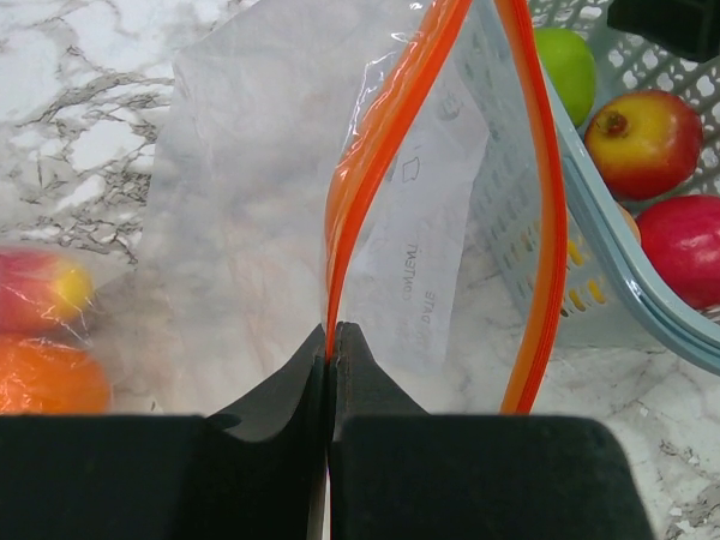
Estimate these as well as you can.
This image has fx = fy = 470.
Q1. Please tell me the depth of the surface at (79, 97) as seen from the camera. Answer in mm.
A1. 381 mm

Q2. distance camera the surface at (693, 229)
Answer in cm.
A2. 29 cm

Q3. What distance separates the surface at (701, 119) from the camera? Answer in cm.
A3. 32 cm

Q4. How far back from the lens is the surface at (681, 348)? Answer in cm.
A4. 18 cm

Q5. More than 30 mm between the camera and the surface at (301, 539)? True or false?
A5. True

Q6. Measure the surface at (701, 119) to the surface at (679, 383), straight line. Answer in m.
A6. 0.19 m

